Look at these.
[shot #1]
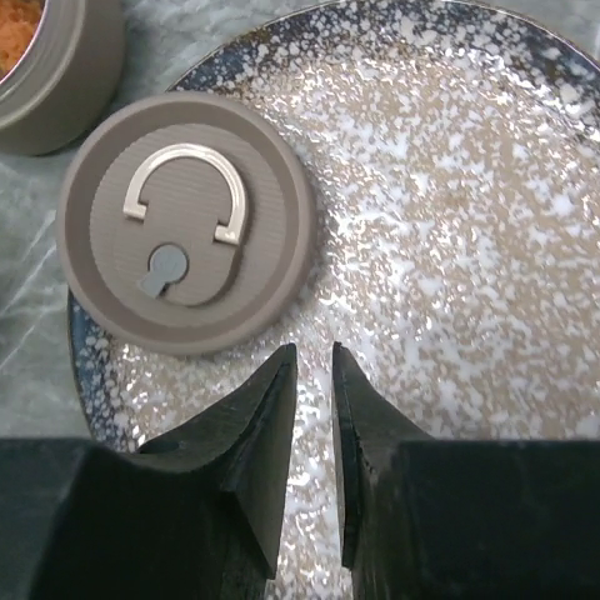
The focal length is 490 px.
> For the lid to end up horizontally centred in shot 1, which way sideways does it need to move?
right
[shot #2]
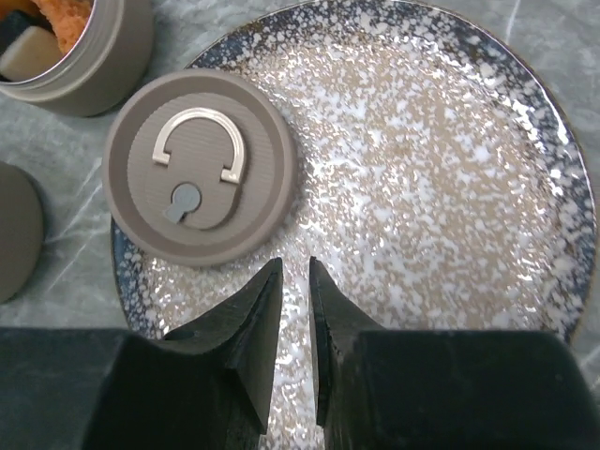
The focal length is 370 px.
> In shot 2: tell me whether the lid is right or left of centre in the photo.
left
